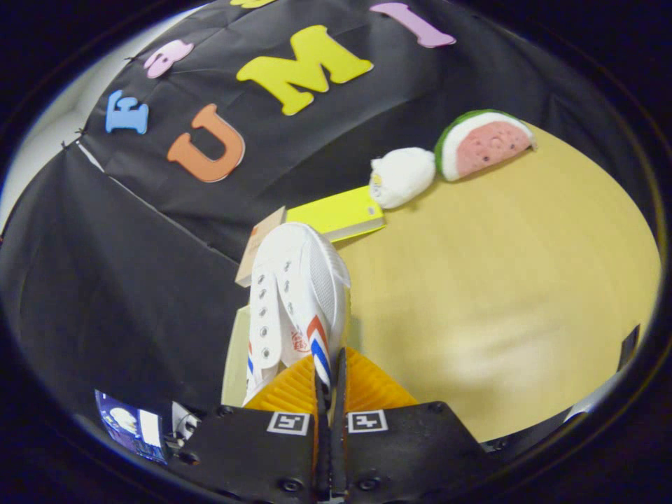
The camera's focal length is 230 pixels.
[request] Tell me which of the yellow table at <493, 295> and the white plush toy at <402, 176> sits nearer to the lens.
[a] the yellow table
[b] the white plush toy
[reply] [a]
[request] From where the camera sits, does point <369, 332> lie nearer than point <310, 138>?
[a] Yes
[b] No
[reply] [a]
[request] Please tell me the depth of the watermelon-slice plush at <482, 143> as seen from the camera.
[a] 11.7 inches
[b] 19.3 inches
[reply] [a]
[request] From where this photo was taken, how far away is point <315, 92>?
[a] 18.4 inches
[b] 6.1 inches
[c] 10.6 inches
[d] 31.9 inches
[reply] [a]
[request] How far is point <369, 227> from me, looking through this camera?
[a] 18.0 inches
[b] 8.7 inches
[reply] [a]
